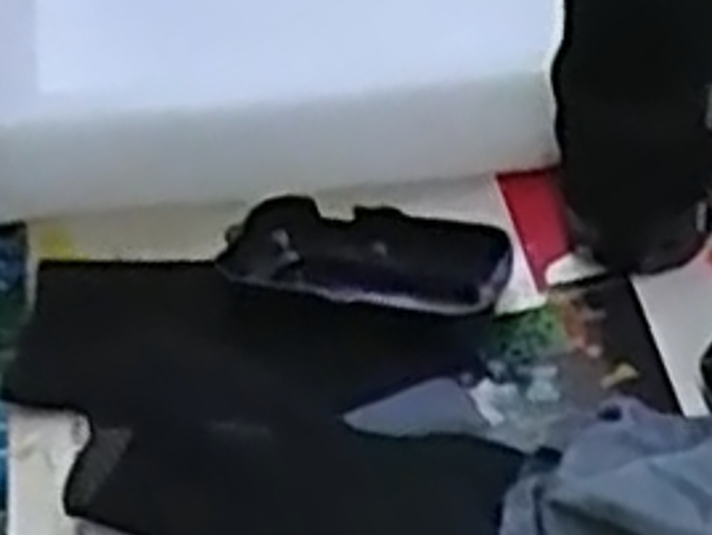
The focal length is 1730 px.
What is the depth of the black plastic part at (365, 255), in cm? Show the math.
Edges: (228, 237), (510, 274)
True span ≈ 11.0 cm
Span in the image = √((510 − 228)² + (274 − 237)²) = 284 px
Distance from the camera = focal length × true span / span in the image = 1730 × 11.0 / 284 = 67.0 cm
